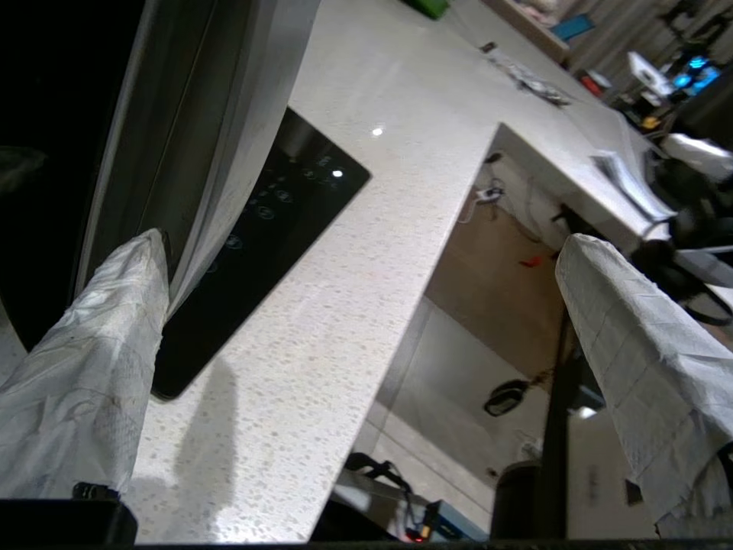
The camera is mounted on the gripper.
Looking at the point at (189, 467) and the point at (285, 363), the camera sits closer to the point at (189, 467).
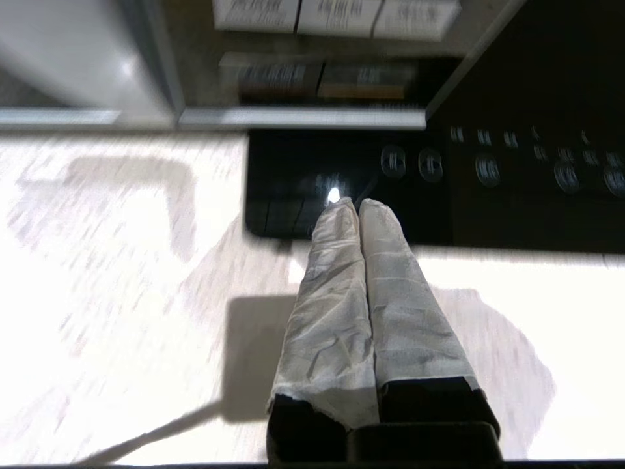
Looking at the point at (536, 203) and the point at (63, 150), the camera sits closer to the point at (63, 150).
